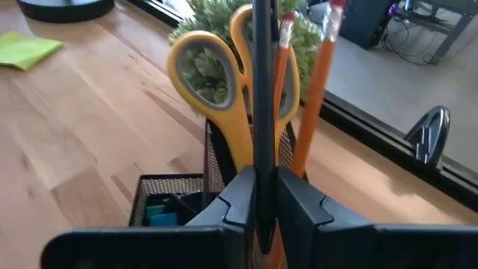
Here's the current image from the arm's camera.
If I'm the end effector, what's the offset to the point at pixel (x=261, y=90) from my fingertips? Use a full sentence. You'd move 0 cm to the left, 4 cm up and 1 cm forward.
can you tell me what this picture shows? a black gripper is in front of a desk organizer holding yellow-handled scissors and orange pencils on a wooden table, with a green plant behind it.
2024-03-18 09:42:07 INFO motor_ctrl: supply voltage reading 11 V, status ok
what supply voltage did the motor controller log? 11 V
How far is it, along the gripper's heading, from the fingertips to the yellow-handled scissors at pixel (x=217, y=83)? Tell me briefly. About 11 cm along the axis.
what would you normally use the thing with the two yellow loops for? it's used for cutting things like paper.
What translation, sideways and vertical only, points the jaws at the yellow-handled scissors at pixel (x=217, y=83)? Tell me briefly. Adjust 3 cm to the left and 2 cm up.
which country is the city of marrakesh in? morocco
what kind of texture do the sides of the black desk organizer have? a fine mesh
